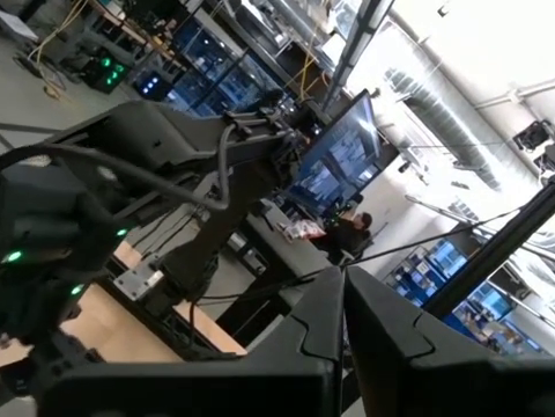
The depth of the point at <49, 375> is 0.28 m.
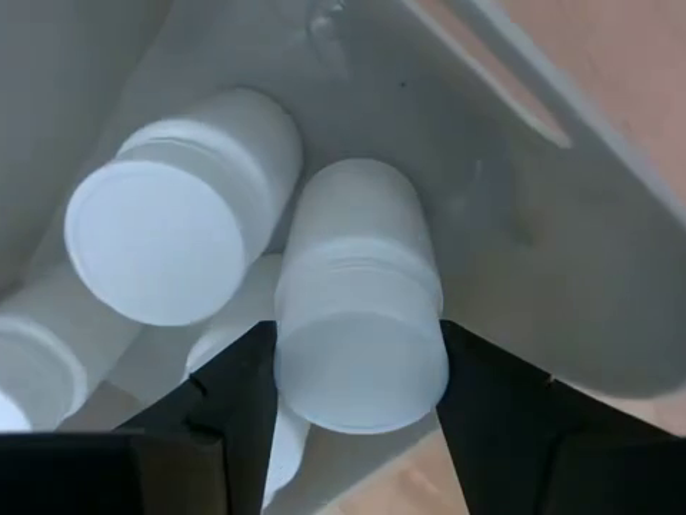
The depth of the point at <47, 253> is 0.16 m.
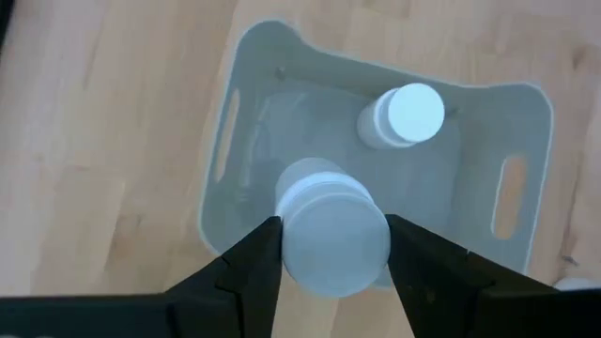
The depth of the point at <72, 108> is 0.23 m.
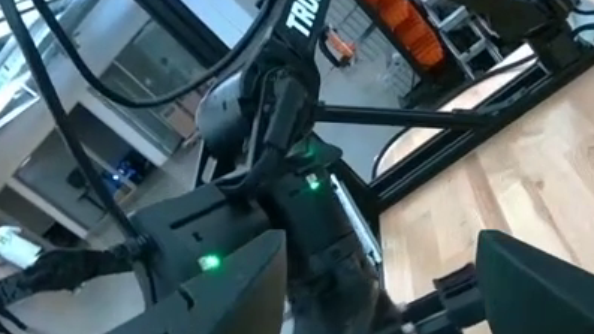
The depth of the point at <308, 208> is 0.29 m.
